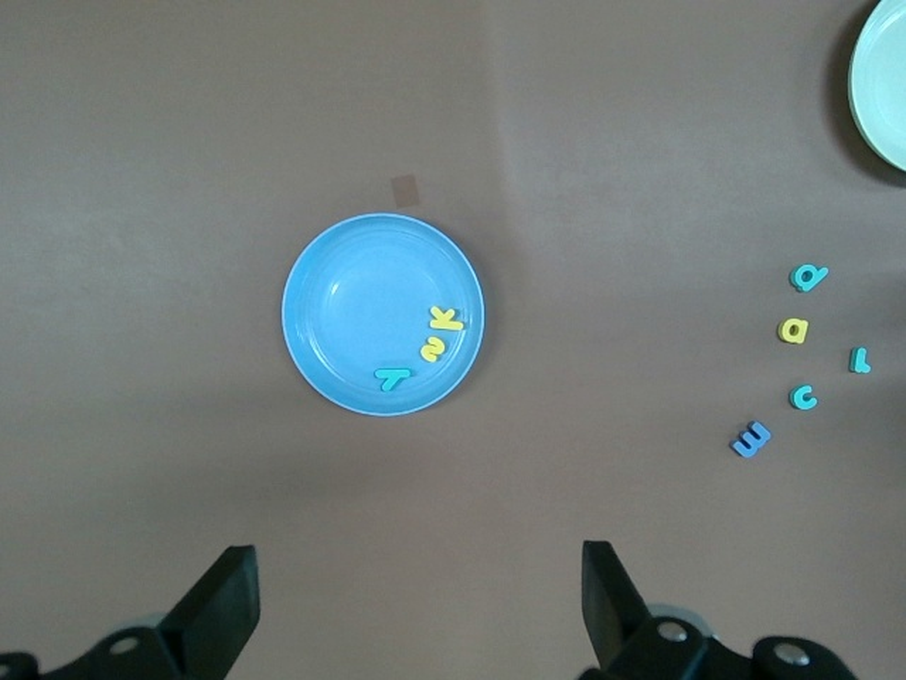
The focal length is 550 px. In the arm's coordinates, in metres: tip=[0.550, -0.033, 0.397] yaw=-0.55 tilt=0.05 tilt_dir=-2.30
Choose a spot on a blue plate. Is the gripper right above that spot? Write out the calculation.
Blue plate: at (381, 313)
Where the gripper would land: (450, 356)
Gap right in the picture ~ -0.069 m
Gap up in the picture ~ 0.044 m
Picture right, in the arm's axes = (cos(yaw), sin(yaw)) = (cos(-0.55), sin(-0.55)) = (0.853, -0.523)
Picture up, in the arm's axes = (-sin(yaw), cos(yaw)) = (0.523, 0.853)
Move = gap right * picture right + gap up * picture up = -0.069 * (0.853, -0.523) + 0.044 * (0.523, 0.853) = (-0.036, 0.074) m
Goal = tip + move = (0.550, -0.033) + (-0.036, 0.074) = (0.514, 0.041) m
Distance to move = sqrt((-0.036)**2 + 0.074**2) = 0.082 m
Lined up (within 0.02 m)? 0.082 >= 0.02, so no
